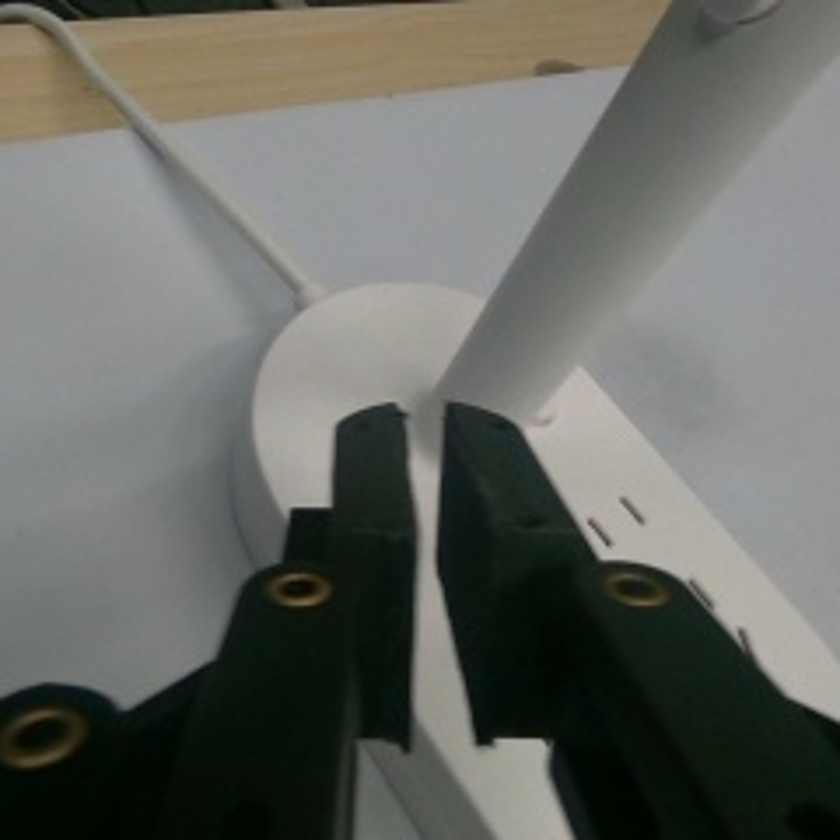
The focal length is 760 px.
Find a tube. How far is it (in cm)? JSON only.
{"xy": [638, 194], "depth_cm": 11.3}
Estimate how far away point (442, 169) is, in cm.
29.2
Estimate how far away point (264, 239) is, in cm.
22.5
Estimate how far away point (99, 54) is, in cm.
30.0
